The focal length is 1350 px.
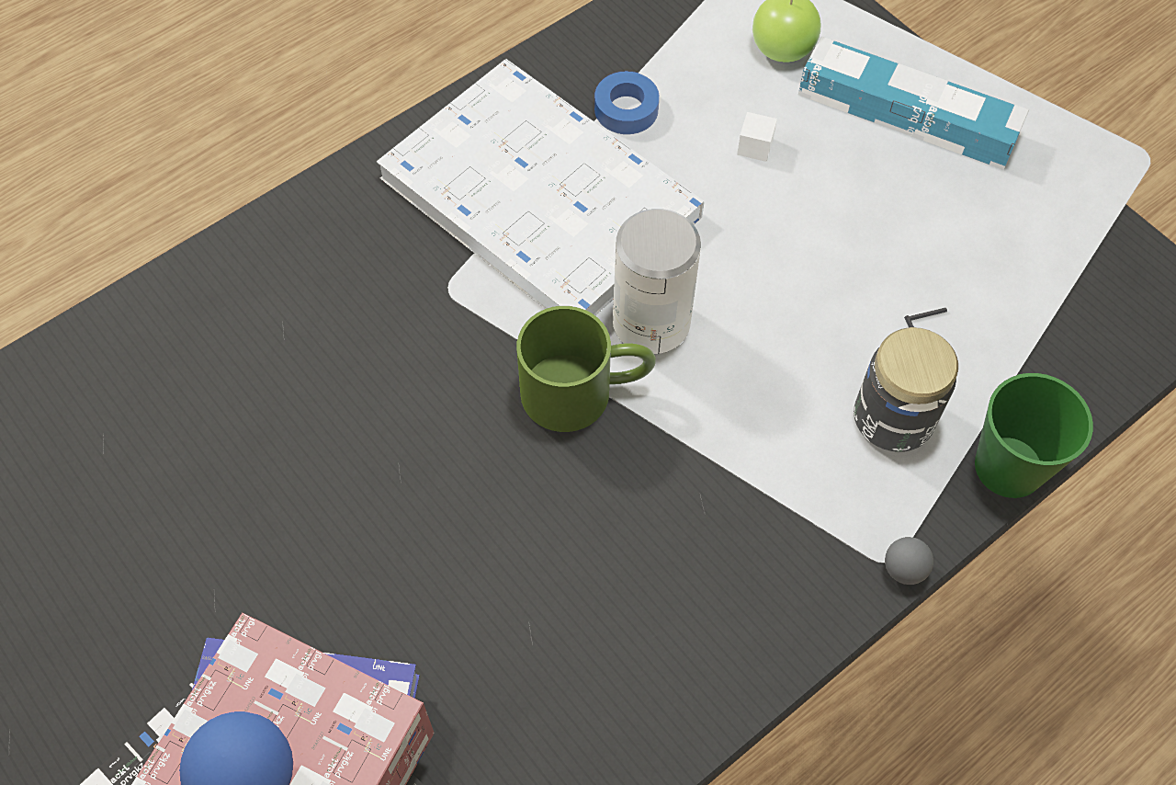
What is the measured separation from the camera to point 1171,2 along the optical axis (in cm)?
250.9

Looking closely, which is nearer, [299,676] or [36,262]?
[299,676]

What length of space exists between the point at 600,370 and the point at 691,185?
263mm

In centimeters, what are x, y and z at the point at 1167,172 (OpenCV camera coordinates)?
(99.6, -37.8, 231.6)

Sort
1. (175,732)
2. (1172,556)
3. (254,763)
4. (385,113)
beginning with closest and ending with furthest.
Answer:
1. (254,763)
2. (175,732)
3. (1172,556)
4. (385,113)

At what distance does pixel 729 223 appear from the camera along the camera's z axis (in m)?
1.197

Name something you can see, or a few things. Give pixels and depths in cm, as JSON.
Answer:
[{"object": "can", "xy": [655, 278], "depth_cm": 102.8}, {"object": "jar", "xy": [906, 389], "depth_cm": 100.9}]

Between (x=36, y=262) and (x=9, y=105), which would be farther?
(x=9, y=105)

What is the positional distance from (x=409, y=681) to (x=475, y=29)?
5.736 feet

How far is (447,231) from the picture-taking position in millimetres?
1190

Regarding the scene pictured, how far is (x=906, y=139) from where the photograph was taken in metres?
1.245

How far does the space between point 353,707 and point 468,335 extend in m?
0.376

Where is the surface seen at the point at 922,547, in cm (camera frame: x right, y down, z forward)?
(25.2, 11.6, 101.2)

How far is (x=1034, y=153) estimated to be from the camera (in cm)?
123.8

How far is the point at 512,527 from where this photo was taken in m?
1.057

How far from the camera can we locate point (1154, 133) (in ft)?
7.734

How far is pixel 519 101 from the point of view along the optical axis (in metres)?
1.232

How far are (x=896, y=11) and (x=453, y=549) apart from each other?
1.798 meters
